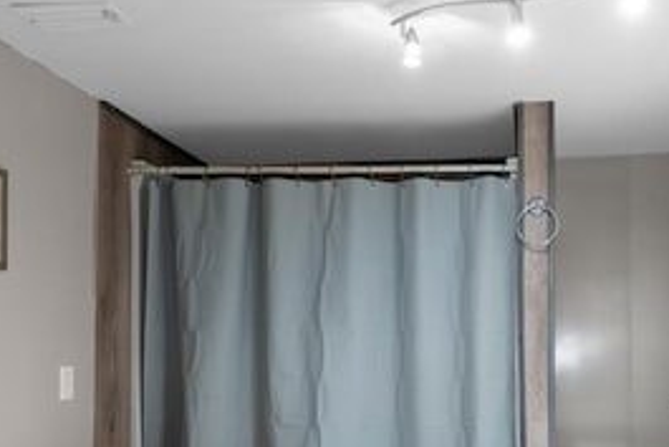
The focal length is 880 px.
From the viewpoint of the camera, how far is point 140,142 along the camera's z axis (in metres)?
3.89

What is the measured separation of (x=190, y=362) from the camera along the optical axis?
3553 millimetres

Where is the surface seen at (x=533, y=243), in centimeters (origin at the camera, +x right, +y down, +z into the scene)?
(75, 7, 327)

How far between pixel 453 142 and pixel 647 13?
1.63 m

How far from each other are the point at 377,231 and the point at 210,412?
96cm

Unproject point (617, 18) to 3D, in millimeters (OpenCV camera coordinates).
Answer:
(793, -572, 2445)

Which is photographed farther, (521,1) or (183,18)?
(183,18)

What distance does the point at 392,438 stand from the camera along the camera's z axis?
11.1 ft

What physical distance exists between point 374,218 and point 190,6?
3.98 ft

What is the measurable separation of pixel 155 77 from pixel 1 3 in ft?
2.17

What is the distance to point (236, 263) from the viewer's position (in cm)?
358

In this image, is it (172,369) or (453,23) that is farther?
(172,369)

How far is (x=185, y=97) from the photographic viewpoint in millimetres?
3463

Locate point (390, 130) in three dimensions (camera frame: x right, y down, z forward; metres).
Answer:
(0.25, -0.39, 3.79)

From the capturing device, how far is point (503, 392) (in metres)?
3.27

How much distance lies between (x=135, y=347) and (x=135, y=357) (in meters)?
0.04

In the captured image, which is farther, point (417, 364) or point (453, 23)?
point (417, 364)

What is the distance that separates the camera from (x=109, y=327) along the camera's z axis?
3465 mm

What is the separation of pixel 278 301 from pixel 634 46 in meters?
1.64

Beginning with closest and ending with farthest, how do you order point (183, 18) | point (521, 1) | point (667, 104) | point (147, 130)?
point (521, 1) → point (183, 18) → point (667, 104) → point (147, 130)

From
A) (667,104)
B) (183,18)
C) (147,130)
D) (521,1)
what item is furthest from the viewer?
(147,130)

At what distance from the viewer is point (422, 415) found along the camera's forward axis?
3.33m

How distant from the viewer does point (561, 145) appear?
3.98 metres
